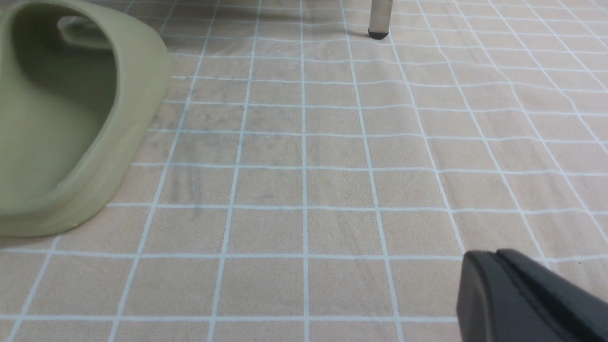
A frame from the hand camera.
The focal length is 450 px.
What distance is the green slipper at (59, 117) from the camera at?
Around 0.327 m
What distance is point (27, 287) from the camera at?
Around 0.243 m
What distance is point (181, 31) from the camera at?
Around 0.470 m
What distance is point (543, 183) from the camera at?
Around 0.320 m
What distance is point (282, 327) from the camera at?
Around 0.232 m
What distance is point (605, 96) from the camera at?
Around 0.409 m
